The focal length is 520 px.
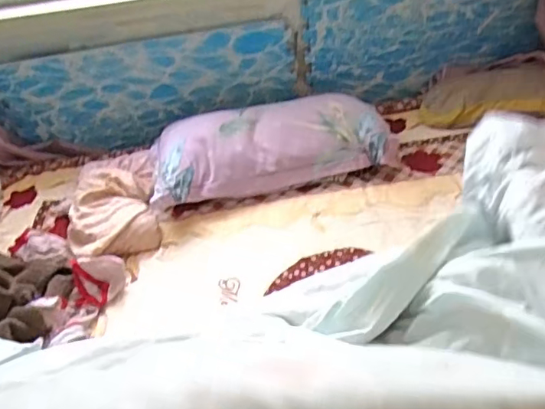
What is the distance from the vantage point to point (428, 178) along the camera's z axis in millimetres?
1507

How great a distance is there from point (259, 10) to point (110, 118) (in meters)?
0.665

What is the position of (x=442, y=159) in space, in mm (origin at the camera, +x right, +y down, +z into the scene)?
(499, -131, 1533)

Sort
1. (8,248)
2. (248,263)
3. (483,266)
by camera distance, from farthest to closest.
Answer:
1. (8,248)
2. (248,263)
3. (483,266)

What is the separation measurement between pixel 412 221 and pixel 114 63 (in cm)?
111.1

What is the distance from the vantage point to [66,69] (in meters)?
1.709

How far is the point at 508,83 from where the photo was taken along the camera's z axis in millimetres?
1701

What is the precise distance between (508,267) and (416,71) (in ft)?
4.152

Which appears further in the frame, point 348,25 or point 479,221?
point 348,25

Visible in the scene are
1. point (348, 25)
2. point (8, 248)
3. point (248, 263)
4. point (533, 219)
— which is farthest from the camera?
point (348, 25)

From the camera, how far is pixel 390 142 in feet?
4.986

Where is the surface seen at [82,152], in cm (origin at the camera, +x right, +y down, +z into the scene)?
(-71.6, -19.5, 197.0)

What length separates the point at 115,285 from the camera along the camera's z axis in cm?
132.8

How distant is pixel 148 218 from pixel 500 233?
91.4cm

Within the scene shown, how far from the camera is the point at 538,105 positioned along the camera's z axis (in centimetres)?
162.8

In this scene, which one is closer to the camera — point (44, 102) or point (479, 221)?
point (479, 221)

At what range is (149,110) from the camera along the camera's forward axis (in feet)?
6.252

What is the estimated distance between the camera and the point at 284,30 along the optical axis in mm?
1740

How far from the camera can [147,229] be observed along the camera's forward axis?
1.438 metres

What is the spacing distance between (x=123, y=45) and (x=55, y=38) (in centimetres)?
27.2

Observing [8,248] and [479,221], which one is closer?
[479,221]

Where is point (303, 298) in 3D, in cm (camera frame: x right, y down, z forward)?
(5.9, 17.9, 99.8)

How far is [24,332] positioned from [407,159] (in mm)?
1109
